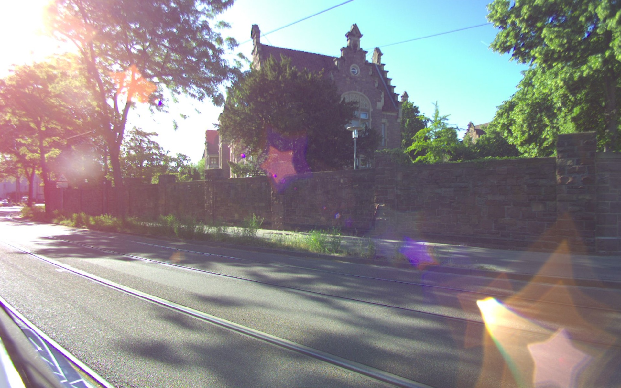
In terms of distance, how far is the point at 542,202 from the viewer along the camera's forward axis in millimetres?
7924

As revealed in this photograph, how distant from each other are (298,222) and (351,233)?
2462mm

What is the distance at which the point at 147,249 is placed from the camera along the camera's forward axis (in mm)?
10217

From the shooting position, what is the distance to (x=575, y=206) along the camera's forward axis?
750 cm

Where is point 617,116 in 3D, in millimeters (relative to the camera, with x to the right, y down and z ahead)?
(13403, -3200, 13867)

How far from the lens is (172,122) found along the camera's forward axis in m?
19.8

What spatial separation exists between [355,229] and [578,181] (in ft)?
19.9

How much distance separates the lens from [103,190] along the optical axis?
2511 cm

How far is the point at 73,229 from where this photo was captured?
17.3m

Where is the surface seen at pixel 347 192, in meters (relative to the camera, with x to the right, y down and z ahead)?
(1.48, -0.02, 11.40)

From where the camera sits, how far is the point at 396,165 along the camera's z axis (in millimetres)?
10324

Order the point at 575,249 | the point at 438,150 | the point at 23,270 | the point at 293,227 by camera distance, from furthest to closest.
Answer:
the point at 438,150, the point at 293,227, the point at 575,249, the point at 23,270

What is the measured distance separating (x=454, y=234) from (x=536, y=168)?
8.45 ft

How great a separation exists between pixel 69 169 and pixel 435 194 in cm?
4137

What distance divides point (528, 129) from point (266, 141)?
509 inches

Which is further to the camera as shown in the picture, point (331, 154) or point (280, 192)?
point (331, 154)

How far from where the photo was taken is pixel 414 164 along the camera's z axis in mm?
10395

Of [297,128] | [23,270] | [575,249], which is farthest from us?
[297,128]

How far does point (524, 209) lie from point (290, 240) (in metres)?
6.20

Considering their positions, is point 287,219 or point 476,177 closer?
point 476,177

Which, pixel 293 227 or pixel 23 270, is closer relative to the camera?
pixel 23 270

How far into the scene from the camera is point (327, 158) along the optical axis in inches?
726

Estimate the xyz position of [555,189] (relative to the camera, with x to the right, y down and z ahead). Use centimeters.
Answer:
(600, -7, 776)
